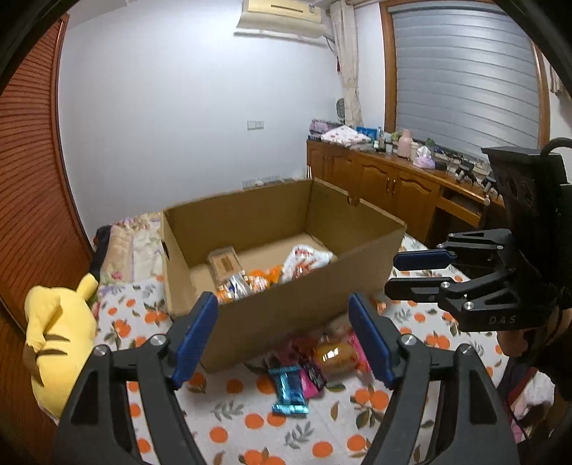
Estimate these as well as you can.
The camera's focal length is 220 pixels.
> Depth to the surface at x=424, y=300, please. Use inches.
I'd say 5 in.
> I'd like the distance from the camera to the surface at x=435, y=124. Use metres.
Somewhere near 1.31 m.
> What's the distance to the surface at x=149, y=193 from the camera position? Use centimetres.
I'd say 176 cm.
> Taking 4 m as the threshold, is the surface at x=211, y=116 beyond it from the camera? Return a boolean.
false
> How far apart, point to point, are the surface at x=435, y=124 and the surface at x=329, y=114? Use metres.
Approximately 1.27 m.
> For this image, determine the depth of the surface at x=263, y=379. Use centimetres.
Close to 22 cm.
